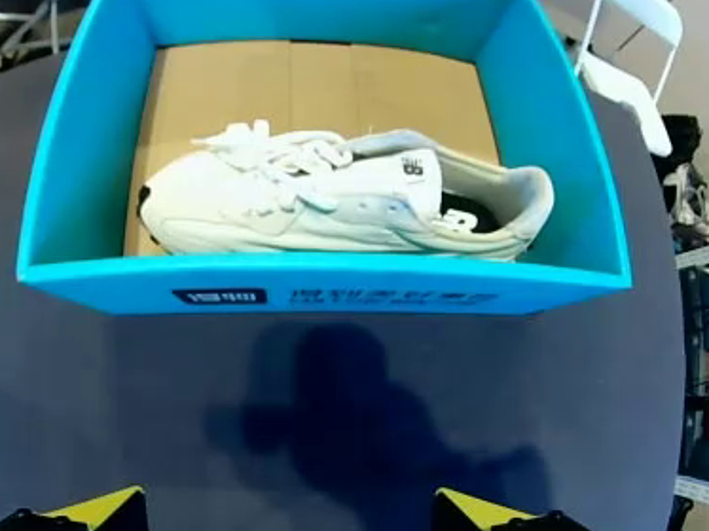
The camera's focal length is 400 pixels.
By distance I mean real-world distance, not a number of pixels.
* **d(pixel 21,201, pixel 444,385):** 44.2 centimeters
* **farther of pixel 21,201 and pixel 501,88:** pixel 501,88
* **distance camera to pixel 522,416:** 33.2 centimeters
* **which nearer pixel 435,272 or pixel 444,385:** pixel 435,272
